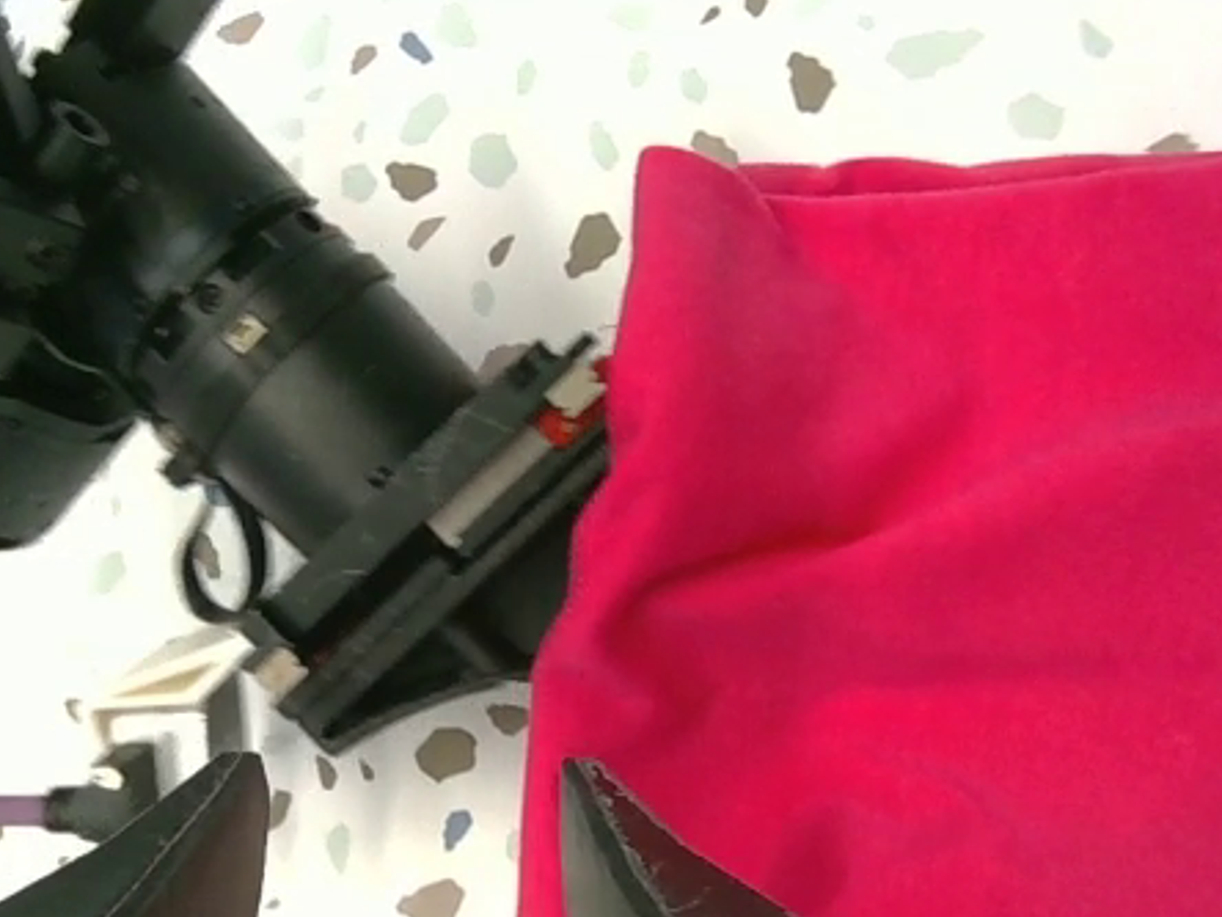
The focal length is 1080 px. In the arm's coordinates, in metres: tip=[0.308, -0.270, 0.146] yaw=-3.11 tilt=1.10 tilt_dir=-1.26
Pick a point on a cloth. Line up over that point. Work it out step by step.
Cloth: at (942, 631)
Where the gripper would land: (694, 790)
Offset right in the picture ~ 0.062 m
Offset up in the picture ~ 0.030 m
Picture right, in the arm's axes = (cos(yaw), sin(yaw)) = (cos(-3.11), sin(-3.11)) = (-1.000, -0.032)
Picture up, in the arm's axes = (-sin(yaw), cos(yaw)) = (0.032, -1.000)
Move = offset right * picture right + offset up * picture up = 0.062 * (-1.000, -0.032) + 0.030 * (0.032, -1.000) = (-0.061, -0.032) m
New position = tip + move = (0.308, -0.270) + (-0.061, -0.032) = (0.247, -0.302) m
Distance to move = sqrt((-0.061)**2 + (-0.032)**2) = 0.069 m
Lined up before moving (within 0.02 m)? 0.069 >= 0.02, so no
